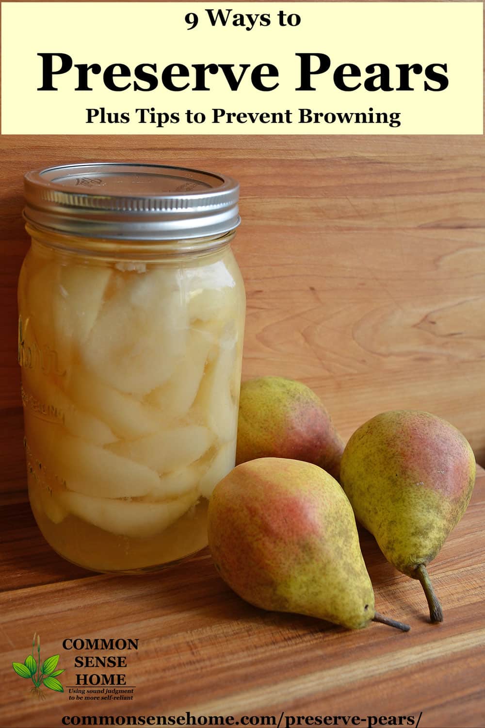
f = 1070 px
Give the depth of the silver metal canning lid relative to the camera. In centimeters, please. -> 42
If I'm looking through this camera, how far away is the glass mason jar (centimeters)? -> 44
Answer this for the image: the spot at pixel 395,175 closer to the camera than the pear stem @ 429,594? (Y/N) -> N
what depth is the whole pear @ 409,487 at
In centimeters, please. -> 47
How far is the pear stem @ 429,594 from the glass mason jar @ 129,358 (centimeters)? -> 16
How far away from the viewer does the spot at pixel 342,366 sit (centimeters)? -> 59
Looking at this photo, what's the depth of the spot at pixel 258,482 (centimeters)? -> 45
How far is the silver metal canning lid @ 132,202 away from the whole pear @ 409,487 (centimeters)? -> 17
